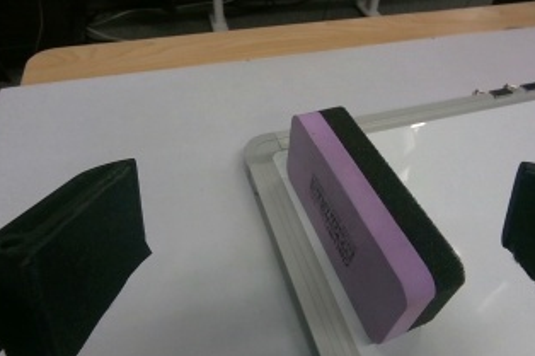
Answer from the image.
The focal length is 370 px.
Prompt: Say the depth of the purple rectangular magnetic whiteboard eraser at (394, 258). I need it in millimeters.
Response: 137

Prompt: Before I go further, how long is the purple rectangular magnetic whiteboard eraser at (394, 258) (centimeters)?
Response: 10.8

